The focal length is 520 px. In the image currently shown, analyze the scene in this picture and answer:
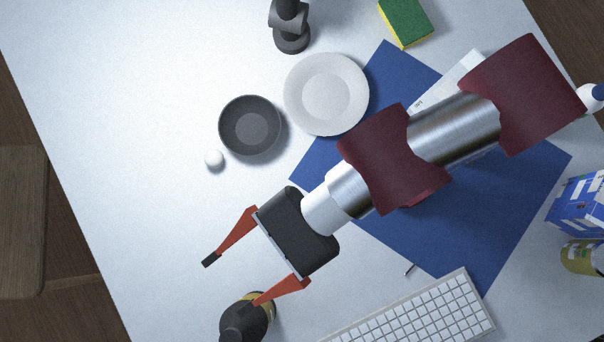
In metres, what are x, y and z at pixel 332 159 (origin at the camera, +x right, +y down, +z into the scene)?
(0.061, -0.024, 1.051)

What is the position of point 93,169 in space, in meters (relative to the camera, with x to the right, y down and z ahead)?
(-0.429, -0.004, 1.070)

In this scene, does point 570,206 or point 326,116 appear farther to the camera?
point 326,116

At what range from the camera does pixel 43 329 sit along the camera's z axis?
74.46 inches

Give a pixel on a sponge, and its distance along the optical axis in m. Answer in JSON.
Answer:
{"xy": [405, 21], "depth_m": 1.049}

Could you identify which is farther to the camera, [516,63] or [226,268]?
[226,268]

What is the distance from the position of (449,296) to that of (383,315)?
0.427 ft

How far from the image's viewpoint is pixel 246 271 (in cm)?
103.1

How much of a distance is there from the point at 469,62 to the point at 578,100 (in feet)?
1.792

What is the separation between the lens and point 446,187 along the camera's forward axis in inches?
40.72

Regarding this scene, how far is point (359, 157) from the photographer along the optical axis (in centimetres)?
55.3

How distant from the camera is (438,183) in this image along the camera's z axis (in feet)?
2.765

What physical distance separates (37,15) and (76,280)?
89.7cm

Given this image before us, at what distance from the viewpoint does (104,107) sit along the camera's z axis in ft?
3.565

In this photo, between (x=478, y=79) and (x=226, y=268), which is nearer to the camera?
(x=478, y=79)

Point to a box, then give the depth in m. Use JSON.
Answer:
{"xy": [447, 83], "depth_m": 1.022}

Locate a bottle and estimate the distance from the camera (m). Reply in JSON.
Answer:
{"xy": [248, 323], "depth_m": 0.793}

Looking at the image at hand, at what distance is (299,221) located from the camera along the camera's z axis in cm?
61.5

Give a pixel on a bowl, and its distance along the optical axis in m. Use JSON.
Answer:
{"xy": [249, 125], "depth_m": 1.064}

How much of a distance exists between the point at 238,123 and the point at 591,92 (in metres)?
0.657

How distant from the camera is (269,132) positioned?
105.7 centimetres
